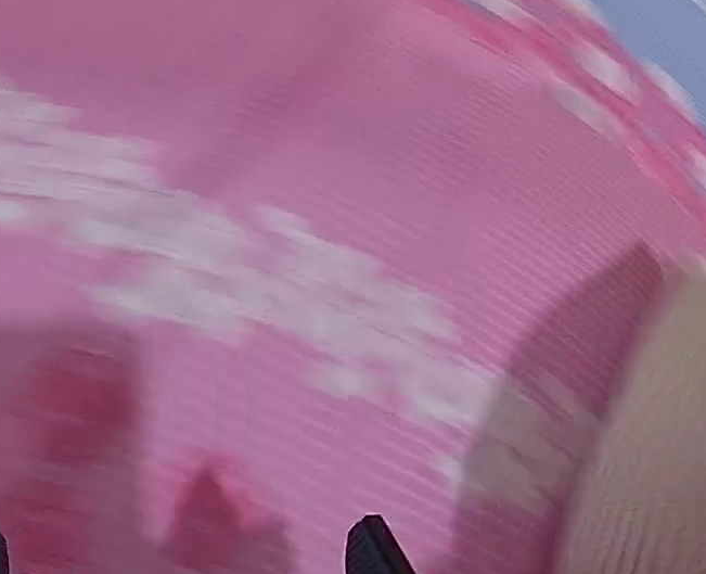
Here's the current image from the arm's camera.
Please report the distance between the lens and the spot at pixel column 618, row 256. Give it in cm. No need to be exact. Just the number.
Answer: 34
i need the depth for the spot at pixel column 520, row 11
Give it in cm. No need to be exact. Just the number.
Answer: 40
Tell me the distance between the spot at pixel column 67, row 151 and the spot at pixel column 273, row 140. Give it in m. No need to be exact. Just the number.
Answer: 0.08
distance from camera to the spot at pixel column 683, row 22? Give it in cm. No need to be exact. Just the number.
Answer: 48
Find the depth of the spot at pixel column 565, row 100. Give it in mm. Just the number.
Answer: 378
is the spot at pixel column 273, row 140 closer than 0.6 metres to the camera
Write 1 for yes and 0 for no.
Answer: 1
